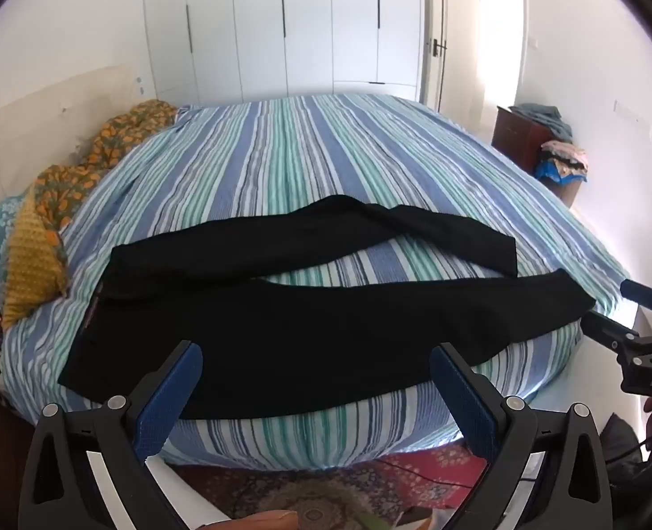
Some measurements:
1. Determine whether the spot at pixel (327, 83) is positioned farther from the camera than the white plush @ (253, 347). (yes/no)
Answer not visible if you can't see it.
not visible
2. Estimate the true distance between the spot at pixel (486, 317) and the spot at pixel (270, 305). Answer in centimetres. Just the number.
31.8
3. Camera-to-striped bed @ (318, 149) range (centimetres)? Just the number. Answer not visible if you can't see it.
81.8
